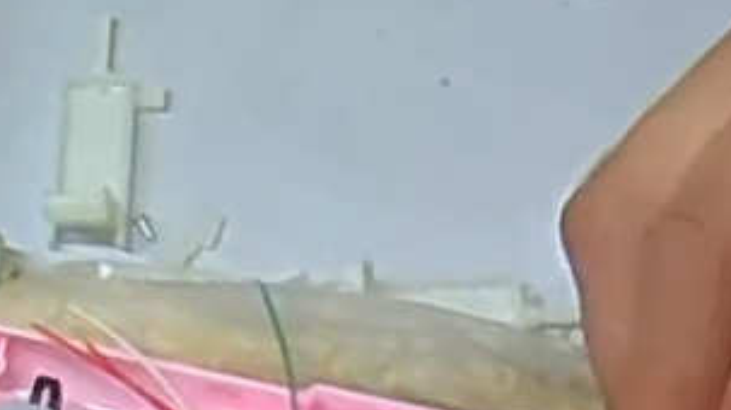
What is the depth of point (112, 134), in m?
0.332
